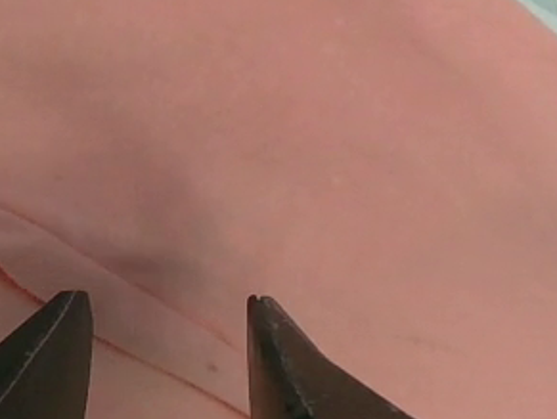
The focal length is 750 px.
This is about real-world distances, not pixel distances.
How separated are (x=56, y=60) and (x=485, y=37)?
0.107m

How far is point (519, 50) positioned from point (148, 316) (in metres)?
0.115

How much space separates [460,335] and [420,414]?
0.024m

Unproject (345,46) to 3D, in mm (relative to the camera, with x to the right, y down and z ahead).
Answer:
(16, -39, 181)

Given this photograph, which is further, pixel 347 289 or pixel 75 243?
pixel 347 289

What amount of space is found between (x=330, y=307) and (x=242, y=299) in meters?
0.024

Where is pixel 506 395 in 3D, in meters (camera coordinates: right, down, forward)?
(0.065, 0.053, 0.221)

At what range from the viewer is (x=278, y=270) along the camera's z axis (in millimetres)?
186

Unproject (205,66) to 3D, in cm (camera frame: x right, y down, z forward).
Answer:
(-1.7, -3.3, 17.1)

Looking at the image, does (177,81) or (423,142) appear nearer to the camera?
(177,81)

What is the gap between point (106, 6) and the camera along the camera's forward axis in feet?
0.523

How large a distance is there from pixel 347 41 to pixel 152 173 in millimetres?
57

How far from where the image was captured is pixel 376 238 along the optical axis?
0.195m

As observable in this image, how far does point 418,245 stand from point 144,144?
0.255 ft

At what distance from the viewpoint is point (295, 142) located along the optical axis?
0.183 metres

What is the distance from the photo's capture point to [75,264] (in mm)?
169

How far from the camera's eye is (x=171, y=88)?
0.169 metres

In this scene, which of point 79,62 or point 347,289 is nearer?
point 79,62

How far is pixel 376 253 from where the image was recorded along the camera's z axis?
0.196 m

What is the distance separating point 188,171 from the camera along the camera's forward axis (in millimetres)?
175

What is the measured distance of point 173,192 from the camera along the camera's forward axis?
0.174 meters
